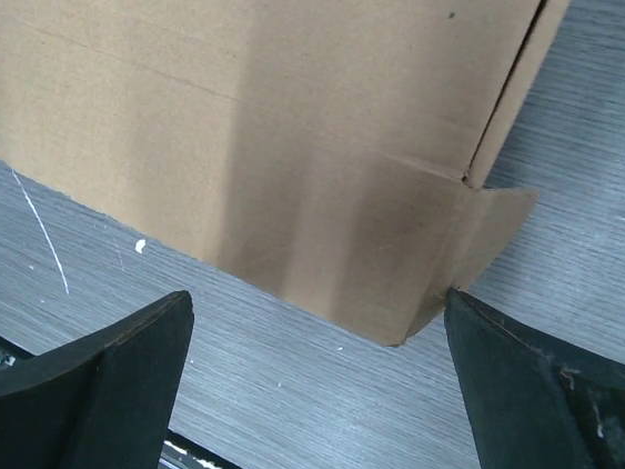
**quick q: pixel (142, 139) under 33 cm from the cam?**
Yep.

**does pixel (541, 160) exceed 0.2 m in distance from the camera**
Nope.

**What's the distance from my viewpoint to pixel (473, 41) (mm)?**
103 mm.

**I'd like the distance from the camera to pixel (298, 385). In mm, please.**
230 mm.

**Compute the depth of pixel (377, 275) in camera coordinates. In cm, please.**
12.6 cm.

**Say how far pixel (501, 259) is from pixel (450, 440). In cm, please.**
9.5 cm.

